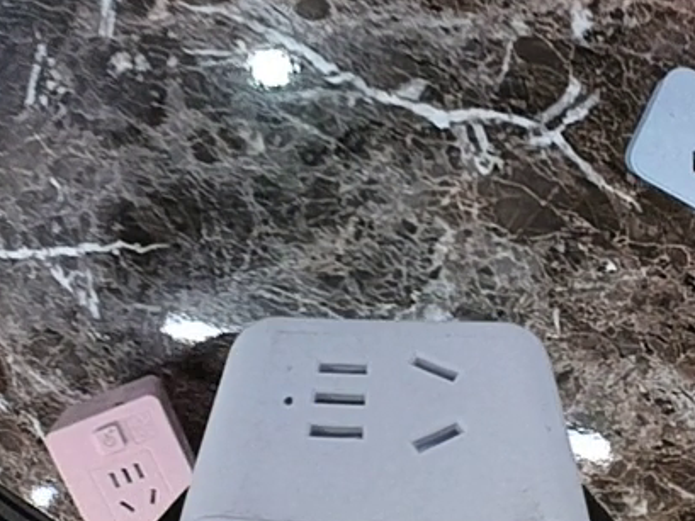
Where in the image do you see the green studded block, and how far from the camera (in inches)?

not in this picture

In this picture, how far from the camera is the white square socket block @ 383,467?

2.9 in

